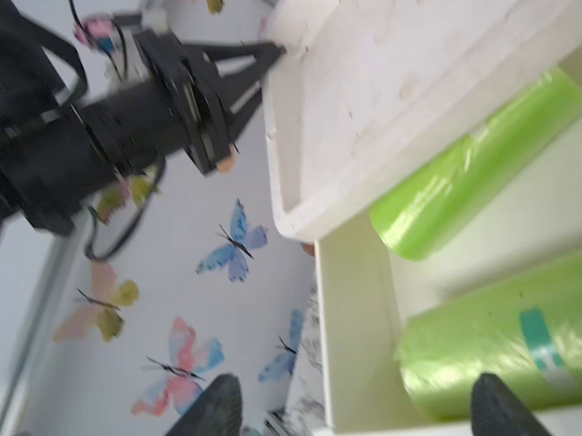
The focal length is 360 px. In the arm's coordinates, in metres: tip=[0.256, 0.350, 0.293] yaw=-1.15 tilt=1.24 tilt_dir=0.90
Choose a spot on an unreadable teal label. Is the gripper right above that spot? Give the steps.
Unreadable teal label: pixel (542, 340)
Where the gripper would land: (570, 408)
Gap right in the image ≈ 0.017 m (as if seen from straight overhead; perspective puts the point's pixel left of the landing spot)
Gap up in the image ≈ 0.020 m
Image right, in the arm's axes = (cos(yaw), sin(yaw)) = (cos(-1.15), sin(-1.15)) = (0.408, -0.913)
Image up, in the arm's axes = (-sin(yaw), cos(yaw)) = (0.913, 0.408)
Move = gap right × image right + gap up × image up = 0.017 × (0.408, -0.913) + 0.020 × (0.913, 0.408) = (0.025, -0.007) m
Goal = tip + move = (0.256, 0.350) + (0.025, -0.007) = (0.281, 0.343) m
Distance to move = √(0.025² + (-0.007)²) = 0.026 m
Lined up (within 0.02 m)? 0.026 ≥ 0.02, so no
